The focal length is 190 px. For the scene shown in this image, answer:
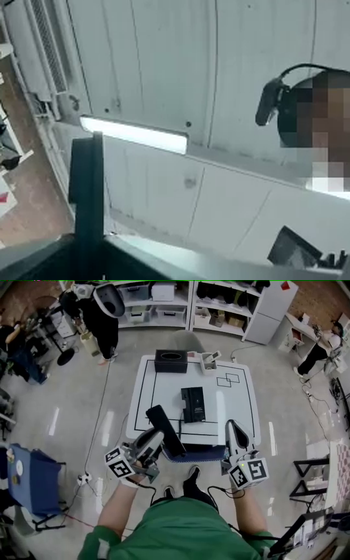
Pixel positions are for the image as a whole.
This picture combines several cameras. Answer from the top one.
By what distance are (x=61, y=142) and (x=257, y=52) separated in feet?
10.698

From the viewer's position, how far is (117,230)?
371.8cm

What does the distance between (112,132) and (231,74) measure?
1.279 metres

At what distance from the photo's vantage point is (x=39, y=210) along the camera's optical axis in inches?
118.05

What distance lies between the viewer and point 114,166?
9.796 feet

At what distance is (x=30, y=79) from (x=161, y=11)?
195.1cm

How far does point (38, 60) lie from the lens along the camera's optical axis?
1887 millimetres

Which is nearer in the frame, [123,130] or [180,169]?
[123,130]

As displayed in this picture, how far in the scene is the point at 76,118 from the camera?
106.31 inches

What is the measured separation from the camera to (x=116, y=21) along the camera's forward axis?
1.749 m

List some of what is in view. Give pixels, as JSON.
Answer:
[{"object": "handset", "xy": [85, 192]}]

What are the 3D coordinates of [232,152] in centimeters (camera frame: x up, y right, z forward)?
(-12.4, 59.1, 214.4)

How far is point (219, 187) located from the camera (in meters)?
2.424

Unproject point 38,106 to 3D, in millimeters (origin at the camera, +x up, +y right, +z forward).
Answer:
(517, -1990, 2396)

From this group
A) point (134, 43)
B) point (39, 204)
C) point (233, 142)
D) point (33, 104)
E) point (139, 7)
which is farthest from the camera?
point (39, 204)

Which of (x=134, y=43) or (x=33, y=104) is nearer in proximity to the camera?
(x=134, y=43)

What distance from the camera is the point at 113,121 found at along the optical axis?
1.965m

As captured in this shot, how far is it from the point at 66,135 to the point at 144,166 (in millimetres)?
1535
